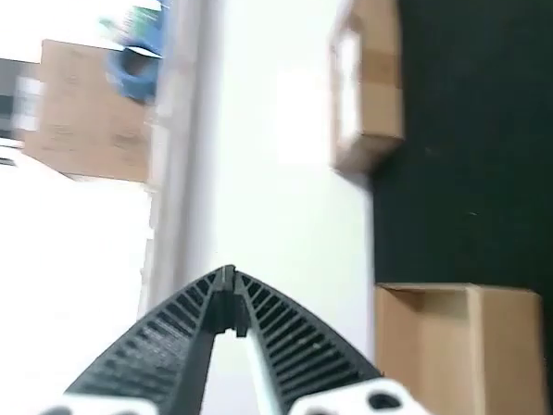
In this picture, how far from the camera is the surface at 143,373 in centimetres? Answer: 8.4
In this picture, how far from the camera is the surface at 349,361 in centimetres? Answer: 8.6
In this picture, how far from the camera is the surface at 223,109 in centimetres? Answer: 60.6
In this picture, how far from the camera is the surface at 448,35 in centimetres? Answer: 43.3
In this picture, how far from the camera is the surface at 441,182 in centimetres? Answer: 44.2
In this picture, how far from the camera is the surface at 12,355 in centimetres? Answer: 90.7
